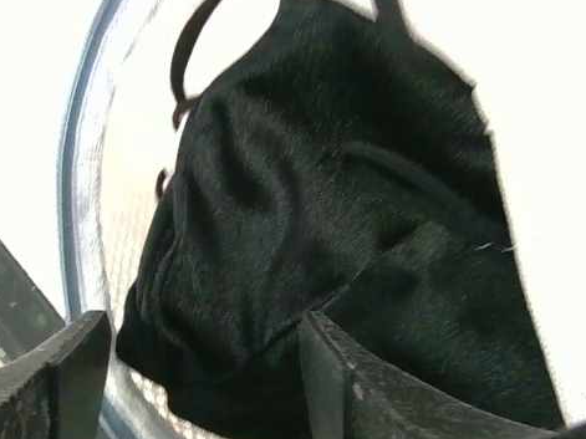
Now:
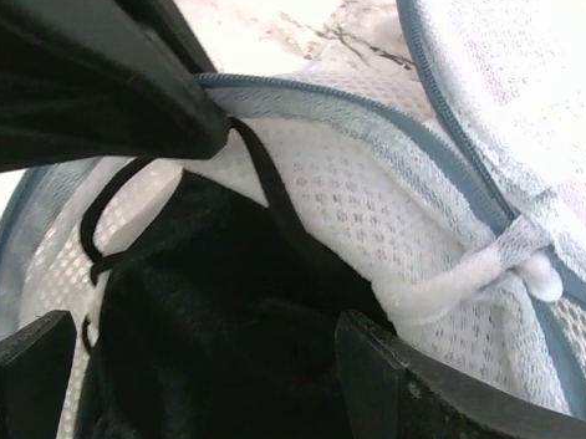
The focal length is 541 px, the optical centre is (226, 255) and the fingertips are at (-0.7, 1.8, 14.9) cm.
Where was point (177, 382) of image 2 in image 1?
[252, 225]
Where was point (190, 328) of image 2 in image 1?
[270, 173]
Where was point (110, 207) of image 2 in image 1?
[203, 30]
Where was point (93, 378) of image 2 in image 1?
[164, 212]
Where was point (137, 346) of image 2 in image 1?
[213, 183]
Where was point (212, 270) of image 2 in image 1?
[303, 102]
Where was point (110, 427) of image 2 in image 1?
[178, 256]
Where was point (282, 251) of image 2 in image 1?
[381, 83]
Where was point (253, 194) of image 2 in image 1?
[360, 6]
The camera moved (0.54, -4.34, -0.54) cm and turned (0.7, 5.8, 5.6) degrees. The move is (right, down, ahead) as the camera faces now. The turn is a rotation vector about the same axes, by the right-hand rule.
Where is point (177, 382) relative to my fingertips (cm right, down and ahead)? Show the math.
Same point in image 1: (252, 225)
Lens distortion: small
With the camera's turn undone = (252, 225) rotated by (-0.7, -5.8, -5.6) degrees = (195, 232)
Shift in y = 232 − 382 = -150 px
Pixels from centre = 232 − 255 = -23 px
Depth = (focal length × move down − pixels from centre × move ahead) ÷ shift = (541 × (-4.34) − (-23) × (-0.54)) ÷ (-150) = (-2347.94 − 12.42) ÷ (-150) = -2360.36 ÷ (-150) = 15.7 cm
Right of the camera = (x − centre x) × depth ÷ focal length = (177 − 226) × 15.7 ÷ 541 = -1.4 cm
Down from the camera = (y − centre y) × depth ÷ focal length = (382 − 255) × 15.7 ÷ 541 = 3.7 cm
From the fingertips = (right, down, depth) − fingertips = (-1.4, 3.7, 15.7) − (-0.7, 1.8, 14.9) = (-0.7, 1.9, 0.8) cm
Between the fingers? no
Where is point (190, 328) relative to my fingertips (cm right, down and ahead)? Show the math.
Same point in image 1: (270, 173)
Lens distortion: small
With the camera's turn undone = (270, 173) rotated by (-0.7, -5.8, -5.6) degrees = (207, 179)
Shift in y = 179 − 328 = -149 px
Pixels from centre = 179 − 255 = -76 px
Depth = (focal length × move down − pixels from centre × move ahead) ÷ shift = (541 × (-4.34) − (-76) × (-0.54)) ÷ (-149) = (-2347.94 − 41.04) ÷ (-149) = -2388.98 ÷ (-149) = 16.0 cm
Right of the camera = (x − centre x) × depth ÷ focal length = (190 − 226) × 16.0 ÷ 541 = -1.1 cm
Down from the camera = (y − centre y) × depth ÷ focal length = (328 − 255) × 16.0 ÷ 541 = 2.2 cm
From the fingertips = (right, down, depth) − fingertips = (-1.1, 2.2, 16.0) − (-0.7, 1.8, 14.9) = (-0.4, 0.4, 1.1) cm
Between the fingers? maybe
